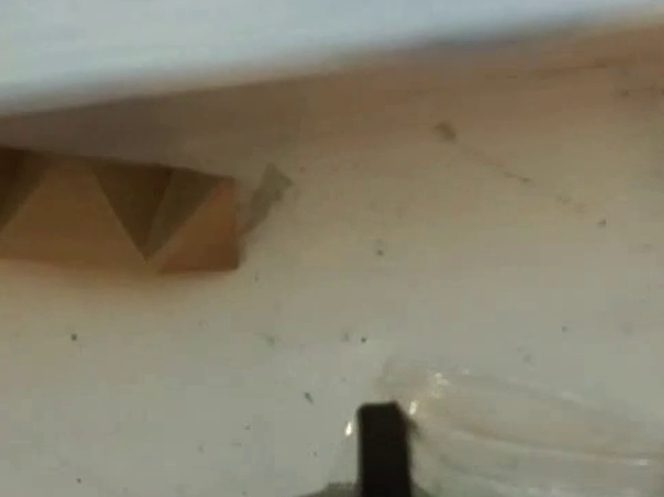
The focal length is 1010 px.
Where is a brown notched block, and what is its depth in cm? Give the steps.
Location: (35, 206)
Edges: (67, 264), (79, 157)
Apparent size = sqrt((79 - 67)^2 + (264 - 157)^2) = 108 px
Real size: about 2.1 cm
Depth = focal length * real size / apparent size = 1010 * 2.1 / 108 = 19.6 cm
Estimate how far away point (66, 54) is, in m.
0.143
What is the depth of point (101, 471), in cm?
23.3
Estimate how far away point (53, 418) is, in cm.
23.1
